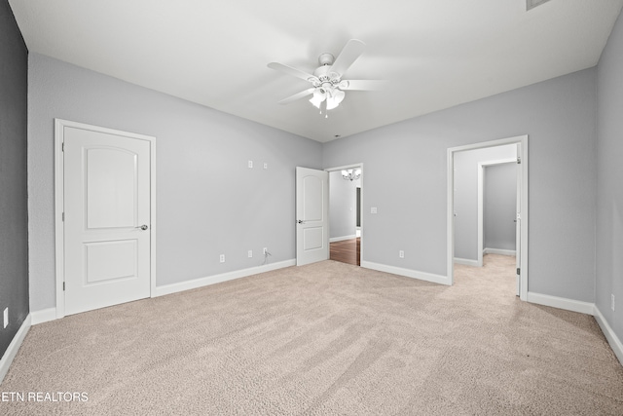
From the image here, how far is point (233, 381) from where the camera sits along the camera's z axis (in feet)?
5.37

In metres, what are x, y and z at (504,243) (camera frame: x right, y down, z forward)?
(4.68, 0.85, 6.02)

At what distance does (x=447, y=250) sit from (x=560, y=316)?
4.41 ft

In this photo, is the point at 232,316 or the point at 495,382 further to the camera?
the point at 232,316

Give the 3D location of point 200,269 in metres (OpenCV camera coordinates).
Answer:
(-1.63, 0.90, 3.64)

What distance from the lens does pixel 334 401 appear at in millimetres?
1458

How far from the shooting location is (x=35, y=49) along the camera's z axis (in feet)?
7.91

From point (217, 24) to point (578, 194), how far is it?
4032 mm

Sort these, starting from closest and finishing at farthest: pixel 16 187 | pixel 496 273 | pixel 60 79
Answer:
pixel 16 187 < pixel 60 79 < pixel 496 273

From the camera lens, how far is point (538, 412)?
1379mm

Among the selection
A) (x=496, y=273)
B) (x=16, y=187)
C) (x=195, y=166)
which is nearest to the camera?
(x=16, y=187)

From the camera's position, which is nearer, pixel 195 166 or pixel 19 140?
pixel 19 140

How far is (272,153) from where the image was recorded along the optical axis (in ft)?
15.1

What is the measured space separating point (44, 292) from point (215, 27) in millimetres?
3055

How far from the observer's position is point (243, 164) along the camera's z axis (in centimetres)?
418

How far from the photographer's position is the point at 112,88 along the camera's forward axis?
2904 millimetres

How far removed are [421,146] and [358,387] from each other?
354 centimetres

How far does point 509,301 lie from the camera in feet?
9.92

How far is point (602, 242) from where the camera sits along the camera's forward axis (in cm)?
242

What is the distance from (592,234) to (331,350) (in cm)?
305

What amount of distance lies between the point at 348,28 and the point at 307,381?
2.71 m

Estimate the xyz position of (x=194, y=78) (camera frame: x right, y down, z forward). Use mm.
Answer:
(-1379, -1522, 2920)
